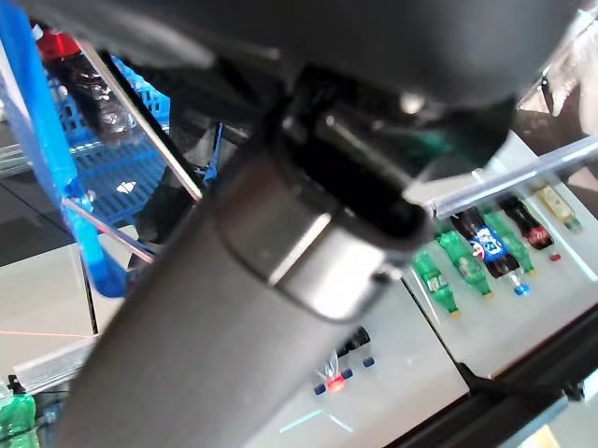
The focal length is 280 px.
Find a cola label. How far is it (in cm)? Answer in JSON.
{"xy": [489, 247], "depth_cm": 62.5}
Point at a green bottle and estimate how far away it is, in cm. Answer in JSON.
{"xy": [428, 271], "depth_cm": 81.1}
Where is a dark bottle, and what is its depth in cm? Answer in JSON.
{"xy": [533, 231], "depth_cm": 89.5}
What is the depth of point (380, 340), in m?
0.756
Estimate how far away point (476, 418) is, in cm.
55.2
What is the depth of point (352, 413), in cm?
66.9
